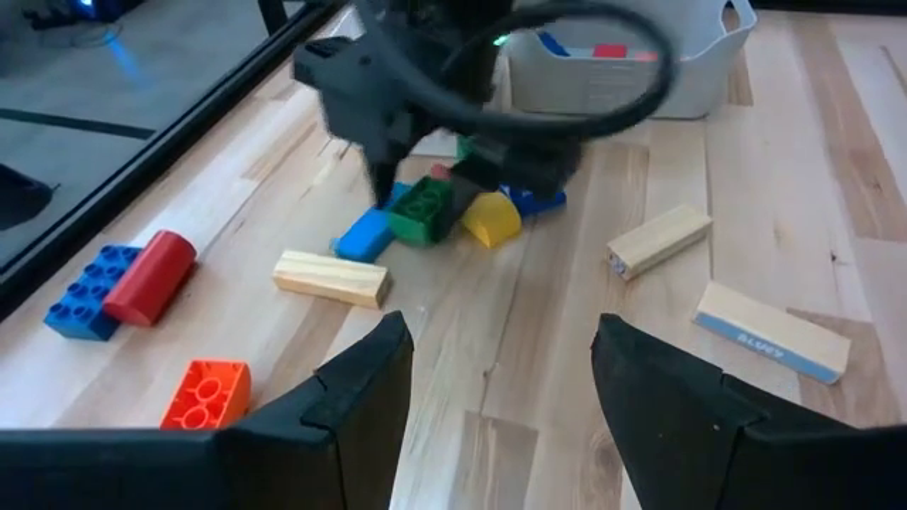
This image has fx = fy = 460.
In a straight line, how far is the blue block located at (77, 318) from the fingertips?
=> 0.300 m
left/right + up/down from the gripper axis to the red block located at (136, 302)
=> 0.212 m left / 0.067 m down
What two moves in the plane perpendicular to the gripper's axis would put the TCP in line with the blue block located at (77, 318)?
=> 0.246 m left / 0.074 m down
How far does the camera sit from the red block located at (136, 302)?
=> 0.285 m
